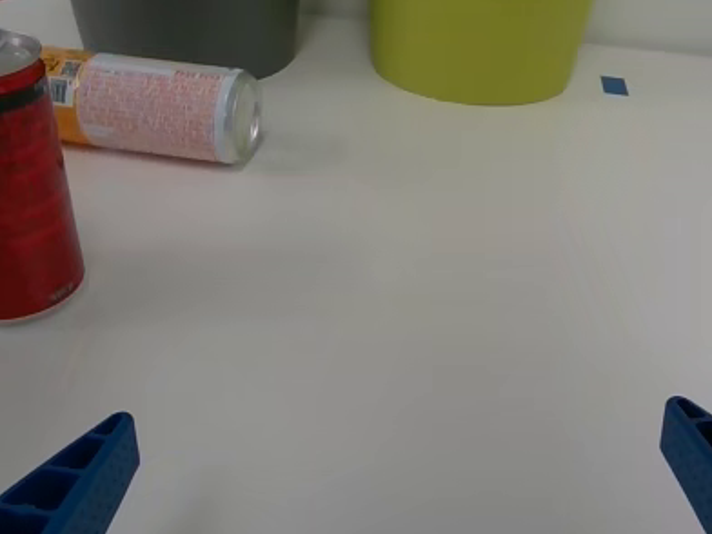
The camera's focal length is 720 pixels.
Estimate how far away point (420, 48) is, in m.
0.495
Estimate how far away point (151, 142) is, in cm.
38.7
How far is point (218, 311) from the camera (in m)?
0.298
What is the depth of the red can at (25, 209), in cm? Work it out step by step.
Physical size ~ 10.8 cm
Edges: (25, 37), (25, 316)
Size in pixels = 316 - 37 = 279 px
Distance = focal length * physical size / size in pixels = 720 * 10.8 / 279 = 27.9 cm
